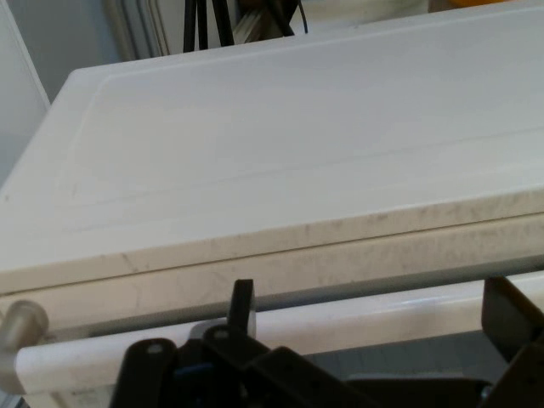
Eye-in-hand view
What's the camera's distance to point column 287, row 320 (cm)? 24.2 cm.
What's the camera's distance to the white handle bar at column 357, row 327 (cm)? 24.1 cm.
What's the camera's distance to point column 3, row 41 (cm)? 70.9 cm.
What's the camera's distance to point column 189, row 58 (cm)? 53.0 cm.
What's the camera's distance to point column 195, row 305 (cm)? 29.0 cm.
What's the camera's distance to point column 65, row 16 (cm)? 86.3 cm.
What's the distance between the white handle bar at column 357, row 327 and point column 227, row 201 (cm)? Just about 10.3 cm.
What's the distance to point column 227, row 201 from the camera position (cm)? Approximately 29.3 cm.
